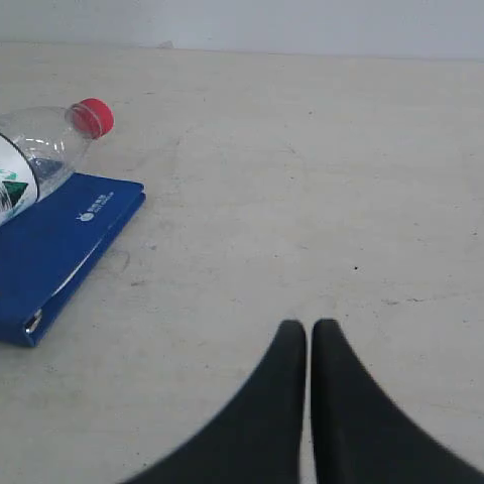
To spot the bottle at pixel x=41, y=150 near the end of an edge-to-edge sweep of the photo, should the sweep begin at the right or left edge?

Right

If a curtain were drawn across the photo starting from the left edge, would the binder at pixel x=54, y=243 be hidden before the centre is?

Yes

